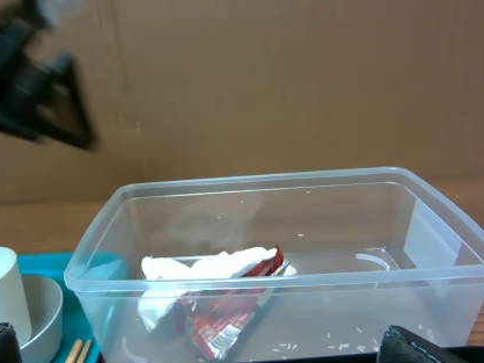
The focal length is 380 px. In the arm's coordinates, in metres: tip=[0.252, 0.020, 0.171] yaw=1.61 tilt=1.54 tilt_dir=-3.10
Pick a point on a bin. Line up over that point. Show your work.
Bin: at (294, 220)
Going straight down, the gripper lands: below the picture
Error right in the picture ≈ 0.096 m
Error up in the picture ≈ 0.307 m
Picture right, in the arm's axes = (cos(yaw), sin(yaw)) = (cos(1.61), sin(1.61)) = (-0.039, 0.999)
Picture up, in the arm's axes = (-sin(yaw), cos(yaw)) = (-0.999, -0.039)
Move = error right × picture right + error up × picture up = 0.096 × (-0.039, 0.999) + 0.307 × (-0.999, -0.039) = (-0.310, 0.084) m
Target = tip + move = (0.252, 0.020) + (-0.310, 0.084) = (-0.058, 0.104) m
Distance to move = √((-0.310)² + 0.084²) = 0.321 m
Lined up already (within 0.02 m)? 0.321 ≥ 0.02, so no
